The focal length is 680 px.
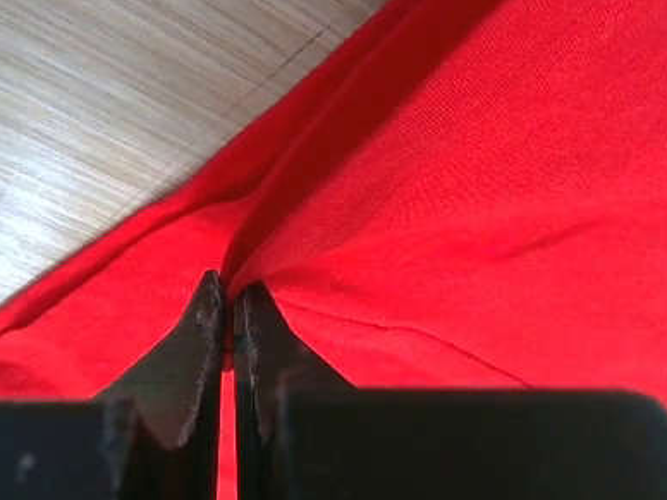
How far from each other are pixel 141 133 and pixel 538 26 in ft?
0.296

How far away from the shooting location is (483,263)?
0.640 feet

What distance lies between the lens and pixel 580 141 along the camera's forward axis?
15.9 cm

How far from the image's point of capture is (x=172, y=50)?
0.141m

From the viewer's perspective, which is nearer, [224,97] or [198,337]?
[198,337]

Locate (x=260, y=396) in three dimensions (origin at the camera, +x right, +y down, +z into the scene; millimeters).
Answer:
(-9, 18, 82)

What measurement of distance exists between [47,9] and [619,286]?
0.175 m

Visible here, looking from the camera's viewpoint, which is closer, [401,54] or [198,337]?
[198,337]

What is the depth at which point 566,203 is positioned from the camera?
0.175m

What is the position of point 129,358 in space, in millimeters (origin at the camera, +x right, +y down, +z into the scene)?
(-68, 36, 221)

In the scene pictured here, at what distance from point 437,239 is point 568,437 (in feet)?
0.485

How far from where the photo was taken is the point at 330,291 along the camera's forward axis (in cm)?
19.5

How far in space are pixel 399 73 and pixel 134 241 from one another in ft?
0.286

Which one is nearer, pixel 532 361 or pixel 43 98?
pixel 43 98

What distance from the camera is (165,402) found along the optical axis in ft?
0.263

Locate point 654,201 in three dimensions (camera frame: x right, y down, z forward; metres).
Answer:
(0.081, -0.013, 0.181)

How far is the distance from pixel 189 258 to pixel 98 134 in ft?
0.154

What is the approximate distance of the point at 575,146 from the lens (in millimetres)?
160

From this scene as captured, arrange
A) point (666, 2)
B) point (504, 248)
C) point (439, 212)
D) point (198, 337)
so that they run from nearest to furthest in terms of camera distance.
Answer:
point (198, 337) → point (666, 2) → point (439, 212) → point (504, 248)

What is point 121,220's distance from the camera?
17.8 cm

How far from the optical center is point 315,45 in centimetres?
14.4

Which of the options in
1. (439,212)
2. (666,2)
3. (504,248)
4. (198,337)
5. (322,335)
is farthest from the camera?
(322,335)

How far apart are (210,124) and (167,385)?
0.086m
